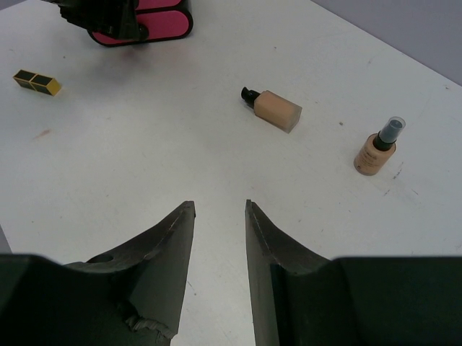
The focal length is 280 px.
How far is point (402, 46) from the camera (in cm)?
51.3
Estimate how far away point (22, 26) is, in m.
0.60
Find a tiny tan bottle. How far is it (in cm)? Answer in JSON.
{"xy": [273, 108], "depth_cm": 42.7}
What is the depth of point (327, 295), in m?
0.04
